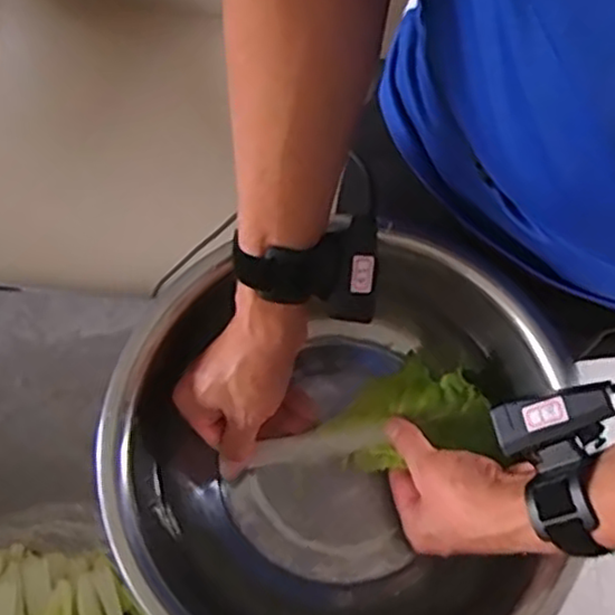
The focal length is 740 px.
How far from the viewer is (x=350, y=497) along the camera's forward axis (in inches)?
28.29

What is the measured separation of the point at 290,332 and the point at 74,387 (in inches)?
8.52

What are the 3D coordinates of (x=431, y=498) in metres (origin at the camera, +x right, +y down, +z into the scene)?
(0.080, 0.124, 0.482)

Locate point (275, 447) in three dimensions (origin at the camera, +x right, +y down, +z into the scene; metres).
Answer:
(-0.024, 0.105, 0.551)

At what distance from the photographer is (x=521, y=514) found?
0.42m

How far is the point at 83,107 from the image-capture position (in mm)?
964

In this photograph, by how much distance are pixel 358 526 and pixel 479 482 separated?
0.900 ft

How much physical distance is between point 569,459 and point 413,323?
8.03 inches

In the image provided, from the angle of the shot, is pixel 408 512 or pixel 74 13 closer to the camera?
pixel 408 512

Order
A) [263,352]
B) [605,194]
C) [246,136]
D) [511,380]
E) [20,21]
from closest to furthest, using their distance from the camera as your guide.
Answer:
[605,194] → [246,136] → [263,352] → [511,380] → [20,21]

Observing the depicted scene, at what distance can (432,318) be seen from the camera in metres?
0.59

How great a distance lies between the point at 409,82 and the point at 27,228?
23.90 inches

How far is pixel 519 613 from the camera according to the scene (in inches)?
18.21

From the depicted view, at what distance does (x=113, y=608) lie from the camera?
509 mm

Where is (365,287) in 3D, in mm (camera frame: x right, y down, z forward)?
(38, -13, 484)

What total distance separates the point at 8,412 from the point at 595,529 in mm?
440

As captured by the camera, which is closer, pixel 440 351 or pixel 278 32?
pixel 278 32

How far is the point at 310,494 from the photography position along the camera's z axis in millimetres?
721

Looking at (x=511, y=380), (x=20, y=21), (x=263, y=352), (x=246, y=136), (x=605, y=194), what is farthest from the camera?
(x=20, y=21)

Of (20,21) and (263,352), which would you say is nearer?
(263,352)

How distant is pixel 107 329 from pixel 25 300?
76mm

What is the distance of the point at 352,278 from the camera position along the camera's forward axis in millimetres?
483

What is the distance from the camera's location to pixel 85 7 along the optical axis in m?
0.95
